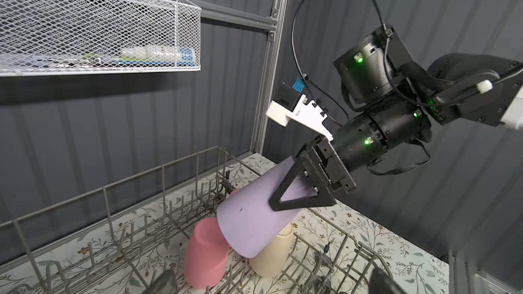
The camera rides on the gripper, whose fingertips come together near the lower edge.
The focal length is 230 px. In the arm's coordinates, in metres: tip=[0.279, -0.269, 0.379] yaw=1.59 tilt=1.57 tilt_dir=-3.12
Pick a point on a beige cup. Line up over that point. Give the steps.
Beige cup: pixel (268, 262)
Spot straight below the gripper: below the picture
Error right in the picture ≈ 0.040 m
Error up in the picture ≈ 0.237 m
Picture right, in the arm's axes = (cos(yaw), sin(yaw)) = (cos(1.59), sin(1.59)) = (-0.019, 1.000)
Picture up, in the arm's axes = (-sin(yaw), cos(yaw)) = (-1.000, -0.019)
Move = error right · picture right + error up · picture up = 0.040 · (-0.019, 1.000) + 0.237 · (-1.000, -0.019) = (-0.238, 0.035) m
Goal = tip + move = (0.279, -0.269) + (-0.238, 0.035) = (0.041, -0.234) m
Length of the move = √((-0.238)² + 0.035²) = 0.241 m
Lined up before moving (within 0.02 m)? 0.241 ≥ 0.02, so no
